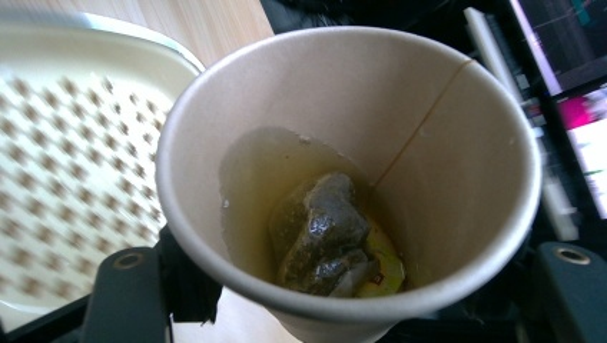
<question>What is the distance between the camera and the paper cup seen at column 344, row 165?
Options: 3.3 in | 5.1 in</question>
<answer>5.1 in</answer>
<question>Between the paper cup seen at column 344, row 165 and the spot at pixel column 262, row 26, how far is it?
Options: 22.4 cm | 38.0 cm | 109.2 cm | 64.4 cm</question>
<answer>38.0 cm</answer>
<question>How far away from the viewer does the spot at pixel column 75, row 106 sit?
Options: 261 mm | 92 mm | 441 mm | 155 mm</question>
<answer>155 mm</answer>
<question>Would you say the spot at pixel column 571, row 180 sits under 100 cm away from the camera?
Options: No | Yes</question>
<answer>No</answer>
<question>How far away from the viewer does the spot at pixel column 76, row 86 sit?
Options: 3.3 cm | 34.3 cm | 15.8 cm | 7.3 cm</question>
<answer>15.8 cm</answer>
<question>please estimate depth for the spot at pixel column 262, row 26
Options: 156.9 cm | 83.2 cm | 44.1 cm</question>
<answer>44.1 cm</answer>
